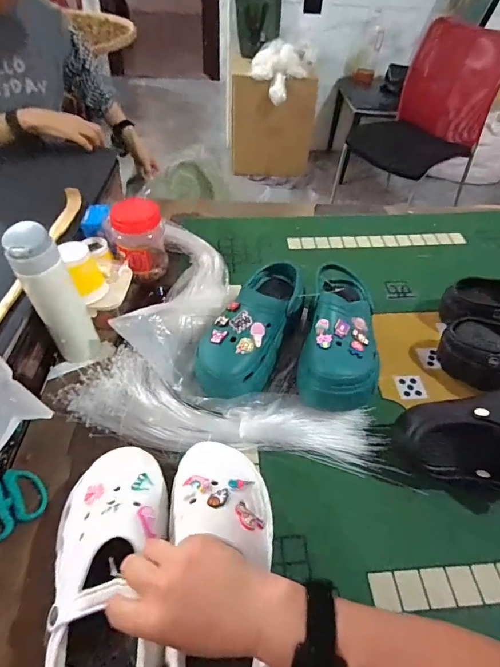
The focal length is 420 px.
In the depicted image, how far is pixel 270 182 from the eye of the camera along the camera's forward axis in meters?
2.389

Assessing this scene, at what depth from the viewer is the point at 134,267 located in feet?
2.529

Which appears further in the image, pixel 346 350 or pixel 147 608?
pixel 346 350

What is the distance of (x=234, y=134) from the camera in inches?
90.12

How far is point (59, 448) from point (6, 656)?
0.229m

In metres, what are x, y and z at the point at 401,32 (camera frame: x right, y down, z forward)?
(0.814, -1.615, 2.232)

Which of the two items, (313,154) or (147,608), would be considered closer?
(147,608)

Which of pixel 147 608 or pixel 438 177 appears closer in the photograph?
pixel 147 608

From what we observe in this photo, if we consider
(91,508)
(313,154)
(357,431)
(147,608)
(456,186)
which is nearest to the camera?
(147,608)

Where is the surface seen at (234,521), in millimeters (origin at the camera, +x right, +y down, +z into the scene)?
(-15, 190, 421)

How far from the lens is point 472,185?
87.83 inches

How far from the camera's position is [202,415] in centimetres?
60.9

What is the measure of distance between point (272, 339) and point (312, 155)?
2.395 m

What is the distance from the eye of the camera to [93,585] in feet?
1.246

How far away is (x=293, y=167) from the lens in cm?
234.1

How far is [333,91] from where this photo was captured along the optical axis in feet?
8.119

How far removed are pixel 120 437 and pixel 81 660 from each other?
0.260 meters

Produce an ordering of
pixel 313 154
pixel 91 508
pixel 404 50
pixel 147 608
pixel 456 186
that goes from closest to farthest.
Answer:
pixel 147 608, pixel 91 508, pixel 456 186, pixel 404 50, pixel 313 154

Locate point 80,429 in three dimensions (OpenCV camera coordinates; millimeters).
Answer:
(-240, 137, 590)

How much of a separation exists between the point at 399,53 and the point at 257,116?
0.896 meters

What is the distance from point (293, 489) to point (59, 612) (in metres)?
0.291

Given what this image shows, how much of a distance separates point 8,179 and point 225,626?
84.5 centimetres

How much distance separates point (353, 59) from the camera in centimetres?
234.5
